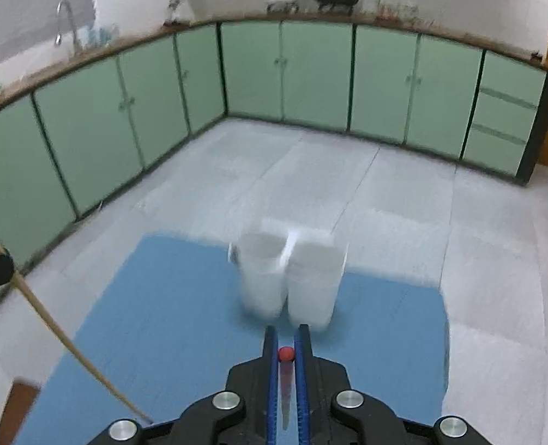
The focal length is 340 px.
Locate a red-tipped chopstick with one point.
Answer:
(285, 371)

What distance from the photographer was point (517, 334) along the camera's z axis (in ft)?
3.08

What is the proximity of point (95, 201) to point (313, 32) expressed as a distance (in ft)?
5.11

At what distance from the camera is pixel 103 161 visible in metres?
1.57

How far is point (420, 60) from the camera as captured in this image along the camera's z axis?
1.58 metres

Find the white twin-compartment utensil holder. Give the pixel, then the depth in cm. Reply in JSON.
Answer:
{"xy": [288, 279], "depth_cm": 43.5}

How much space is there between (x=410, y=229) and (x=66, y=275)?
1552 millimetres

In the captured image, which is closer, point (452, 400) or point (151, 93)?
point (452, 400)

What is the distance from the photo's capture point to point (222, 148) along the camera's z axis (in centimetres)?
206.7

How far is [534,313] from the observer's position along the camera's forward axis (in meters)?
0.99

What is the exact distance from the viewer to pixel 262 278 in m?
0.44

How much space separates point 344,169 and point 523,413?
146.8cm

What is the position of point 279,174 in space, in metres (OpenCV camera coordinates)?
(0.029, -0.258, 1.793)

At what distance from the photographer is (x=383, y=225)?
1437 millimetres

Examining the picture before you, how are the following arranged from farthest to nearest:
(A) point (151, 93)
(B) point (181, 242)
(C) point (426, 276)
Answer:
1. (A) point (151, 93)
2. (C) point (426, 276)
3. (B) point (181, 242)

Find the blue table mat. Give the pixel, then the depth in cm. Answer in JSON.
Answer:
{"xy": [176, 314], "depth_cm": 51.3}

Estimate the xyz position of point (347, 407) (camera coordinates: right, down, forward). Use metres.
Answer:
(0.018, 0.045, 0.071)

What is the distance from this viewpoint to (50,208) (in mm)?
1349

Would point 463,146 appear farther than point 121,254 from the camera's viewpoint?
Yes

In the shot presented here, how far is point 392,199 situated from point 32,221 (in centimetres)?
173.8
